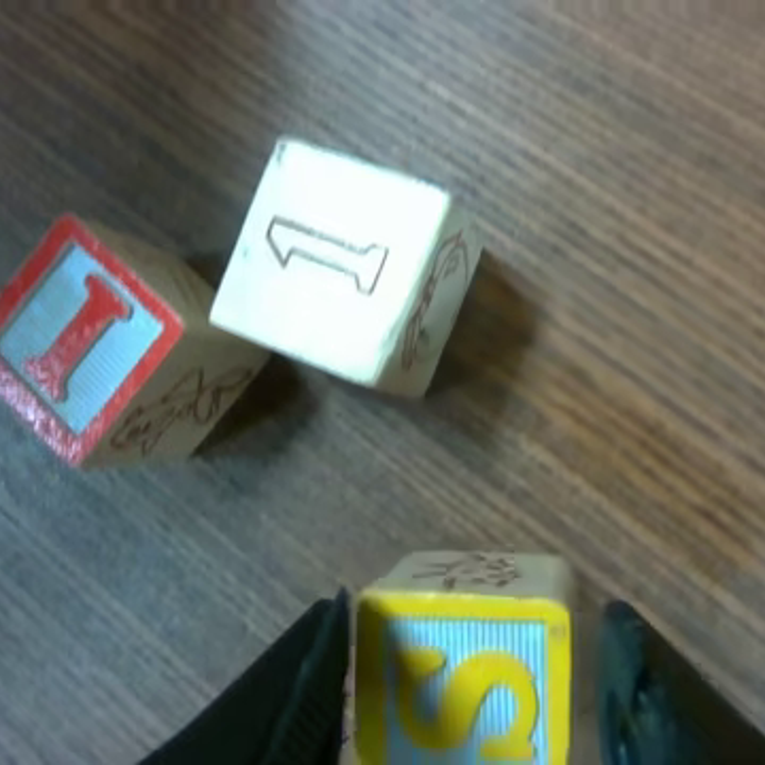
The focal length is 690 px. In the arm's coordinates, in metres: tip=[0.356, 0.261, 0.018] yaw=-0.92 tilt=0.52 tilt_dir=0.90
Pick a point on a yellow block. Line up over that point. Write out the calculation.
Yellow block: at (464, 647)
Going straight down, the gripper lands at: (472, 633)
Gap right in the picture: about 0.001 m
Gap up in the picture: about 0.002 m
Picture right, in the arm's axes = (cos(yaw), sin(yaw)) = (cos(-0.92), sin(-0.92)) = (0.606, -0.796)
Picture up, in the arm's axes = (-sin(yaw), cos(yaw)) = (0.796, 0.606)
Move = gap right * picture right + gap up * picture up = 0.001 * (0.606, -0.796) + 0.002 * (0.796, 0.606) = (0.002, 0.000) m
New position = tip + move = (0.356, 0.261) + (0.002, 0.000) = (0.358, 0.261) m
Length of the move = sqrt(0.002^2 + 0.000^2) = 0.002 m
Already lined up (within 0.02 m)? 0.002 < 0.02, so yes
